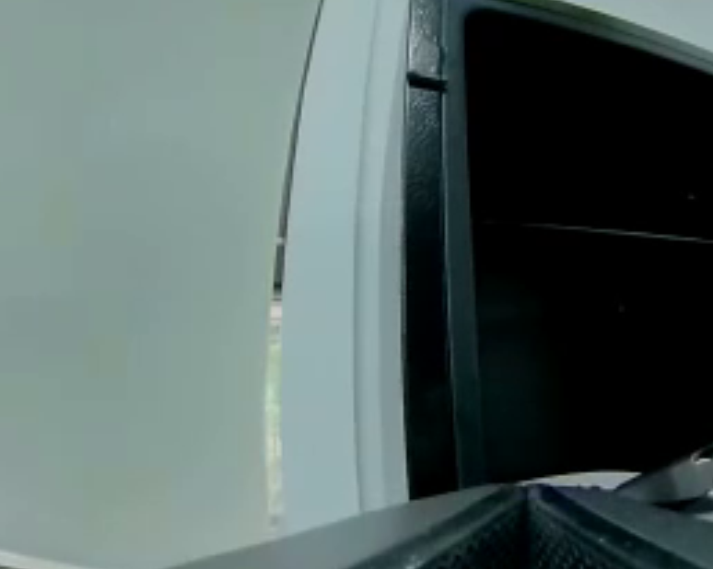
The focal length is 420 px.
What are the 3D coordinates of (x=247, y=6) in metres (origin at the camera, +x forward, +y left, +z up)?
(0.899, 0.286, 0.614)

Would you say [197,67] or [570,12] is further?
[197,67]

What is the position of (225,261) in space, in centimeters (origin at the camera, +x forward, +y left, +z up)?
(79.0, 23.6, 4.1)

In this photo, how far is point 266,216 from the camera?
0.800 metres

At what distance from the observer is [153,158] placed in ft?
2.757

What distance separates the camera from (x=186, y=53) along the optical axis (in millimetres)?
882

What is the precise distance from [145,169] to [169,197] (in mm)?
86

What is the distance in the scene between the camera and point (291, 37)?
0.875m

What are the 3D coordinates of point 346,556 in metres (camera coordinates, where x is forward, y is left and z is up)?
(0.076, 0.005, -0.052)

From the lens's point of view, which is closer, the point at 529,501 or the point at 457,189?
the point at 529,501

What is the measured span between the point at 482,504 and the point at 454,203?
166 millimetres

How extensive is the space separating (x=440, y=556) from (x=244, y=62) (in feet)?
3.229

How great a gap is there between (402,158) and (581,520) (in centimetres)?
20.4

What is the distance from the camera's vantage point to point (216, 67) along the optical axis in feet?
2.855

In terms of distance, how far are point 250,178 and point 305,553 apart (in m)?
0.802

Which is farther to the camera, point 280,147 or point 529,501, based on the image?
point 280,147

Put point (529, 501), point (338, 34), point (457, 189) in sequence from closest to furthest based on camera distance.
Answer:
point (529, 501) < point (457, 189) < point (338, 34)

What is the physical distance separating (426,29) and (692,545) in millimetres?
316

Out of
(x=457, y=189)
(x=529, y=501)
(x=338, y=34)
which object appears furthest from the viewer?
(x=338, y=34)

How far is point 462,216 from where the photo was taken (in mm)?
219

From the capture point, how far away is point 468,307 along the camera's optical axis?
0.202 m

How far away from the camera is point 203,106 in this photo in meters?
0.854

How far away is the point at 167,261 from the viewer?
0.799 m
